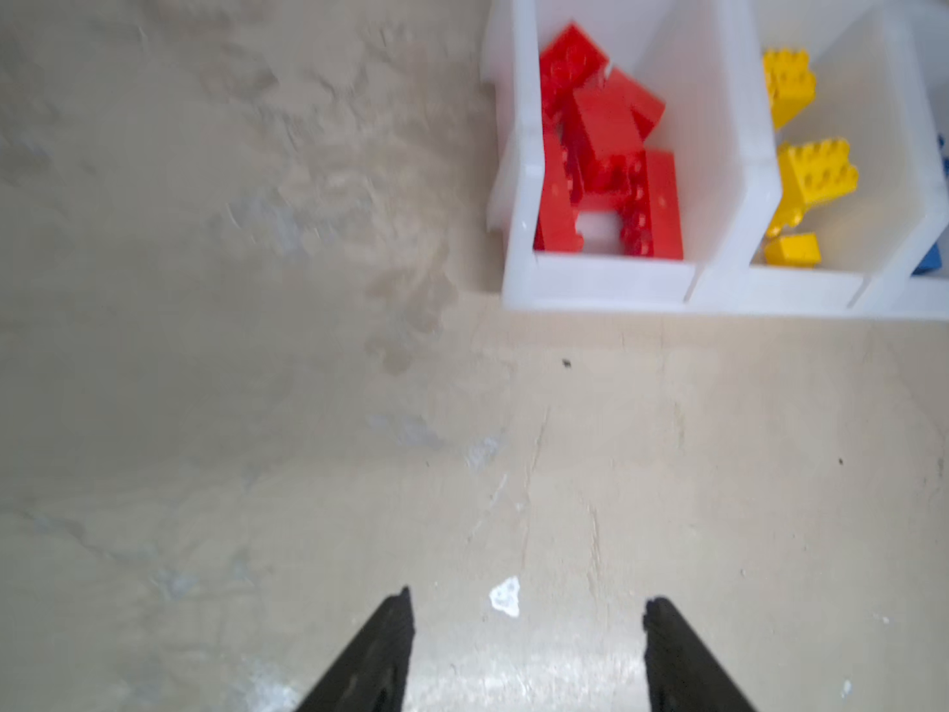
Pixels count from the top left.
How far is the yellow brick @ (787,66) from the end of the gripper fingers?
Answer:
Approximately 33.4 centimetres.
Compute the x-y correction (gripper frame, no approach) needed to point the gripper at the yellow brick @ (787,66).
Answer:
Right 16.4 centimetres and up 12.8 centimetres.
